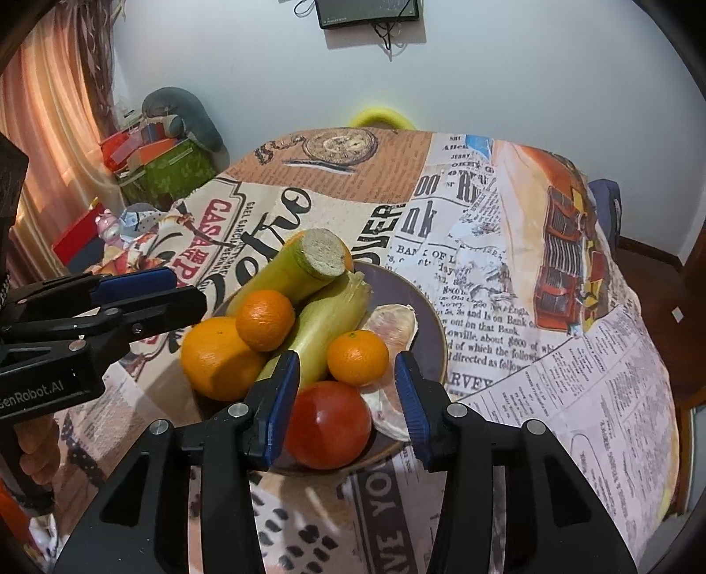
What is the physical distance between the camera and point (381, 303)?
21.9cm

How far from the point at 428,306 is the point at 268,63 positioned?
1348 mm

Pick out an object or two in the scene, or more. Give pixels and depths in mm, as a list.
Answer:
- dark plate (430, 326): 194 mm
- red tomato (328, 424): 119 mm

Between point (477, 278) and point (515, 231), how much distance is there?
0.083m

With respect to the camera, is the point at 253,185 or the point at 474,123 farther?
the point at 474,123

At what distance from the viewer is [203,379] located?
15.1 cm

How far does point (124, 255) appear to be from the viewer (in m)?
0.285

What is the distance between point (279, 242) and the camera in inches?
12.54

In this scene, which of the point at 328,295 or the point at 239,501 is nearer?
the point at 239,501

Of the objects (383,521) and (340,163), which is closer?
(383,521)

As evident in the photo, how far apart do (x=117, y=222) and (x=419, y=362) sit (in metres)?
1.003

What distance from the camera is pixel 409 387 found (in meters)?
0.093

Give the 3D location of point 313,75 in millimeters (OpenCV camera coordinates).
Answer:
(-141, -960, 923)

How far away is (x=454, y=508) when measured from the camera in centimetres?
4.3

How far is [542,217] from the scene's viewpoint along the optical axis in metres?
0.250

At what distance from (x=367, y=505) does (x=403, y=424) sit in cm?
5.9

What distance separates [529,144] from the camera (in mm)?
854

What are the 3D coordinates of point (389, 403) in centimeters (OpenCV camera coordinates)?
(2.5, 6.3, 14.4)
